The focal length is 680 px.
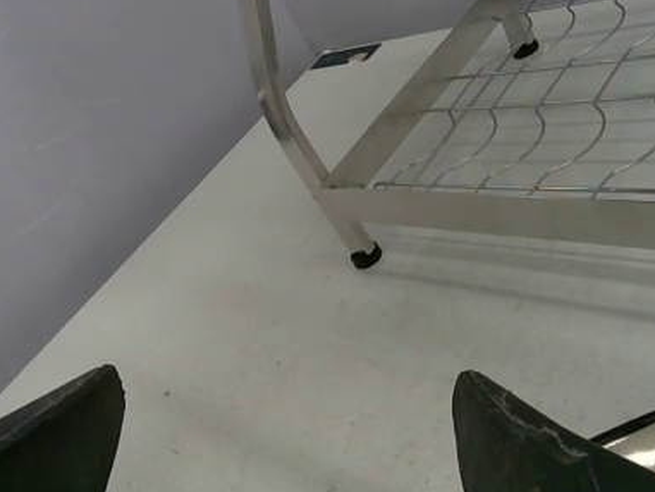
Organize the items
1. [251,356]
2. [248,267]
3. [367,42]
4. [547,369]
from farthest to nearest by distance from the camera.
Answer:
[367,42] > [248,267] > [251,356] > [547,369]

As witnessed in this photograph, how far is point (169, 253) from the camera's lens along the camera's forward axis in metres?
0.706

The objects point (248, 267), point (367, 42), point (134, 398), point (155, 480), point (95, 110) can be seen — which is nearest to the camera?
point (155, 480)

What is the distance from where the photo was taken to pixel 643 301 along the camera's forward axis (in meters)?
0.353

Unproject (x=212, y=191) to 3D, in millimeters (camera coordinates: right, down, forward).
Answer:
(-130, -60, 765)

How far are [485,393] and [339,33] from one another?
0.820m

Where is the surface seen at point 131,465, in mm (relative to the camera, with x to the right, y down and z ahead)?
(-143, 159, 474)

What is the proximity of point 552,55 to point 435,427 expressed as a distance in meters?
0.366

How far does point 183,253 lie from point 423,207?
354 mm

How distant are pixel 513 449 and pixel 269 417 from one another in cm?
34.8

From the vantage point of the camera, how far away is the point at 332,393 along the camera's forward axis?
42.2cm

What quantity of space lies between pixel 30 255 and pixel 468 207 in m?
0.545

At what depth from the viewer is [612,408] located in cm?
31.5

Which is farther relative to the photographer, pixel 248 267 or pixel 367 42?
pixel 367 42

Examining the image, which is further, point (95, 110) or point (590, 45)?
point (95, 110)

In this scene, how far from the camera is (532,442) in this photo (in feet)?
0.324

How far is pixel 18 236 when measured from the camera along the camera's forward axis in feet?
2.383

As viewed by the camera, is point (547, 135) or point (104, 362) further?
point (104, 362)

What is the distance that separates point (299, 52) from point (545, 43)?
1.338 feet

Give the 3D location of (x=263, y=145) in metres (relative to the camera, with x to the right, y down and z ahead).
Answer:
(-0.074, -0.114, 0.791)

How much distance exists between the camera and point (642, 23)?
0.554m

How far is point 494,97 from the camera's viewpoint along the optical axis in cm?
58.8

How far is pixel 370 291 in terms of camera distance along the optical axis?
48.1 cm
